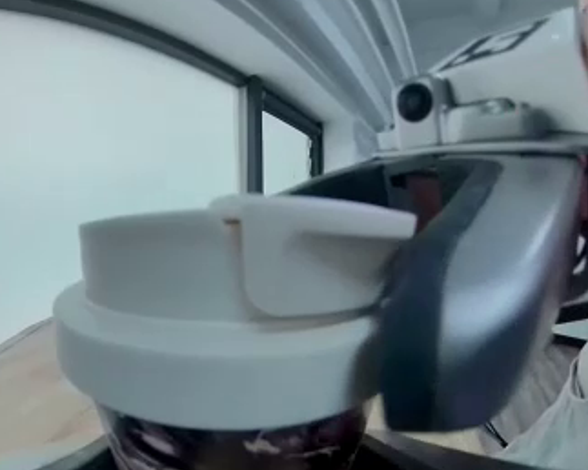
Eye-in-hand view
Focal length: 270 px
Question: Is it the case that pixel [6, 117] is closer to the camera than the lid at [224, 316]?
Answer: No.

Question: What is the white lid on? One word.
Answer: Cup

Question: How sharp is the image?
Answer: The image is rather soft and blurry.

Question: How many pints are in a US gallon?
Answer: Eight pints

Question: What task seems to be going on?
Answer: A gripper seems to be grasping or handling a lidded cup.

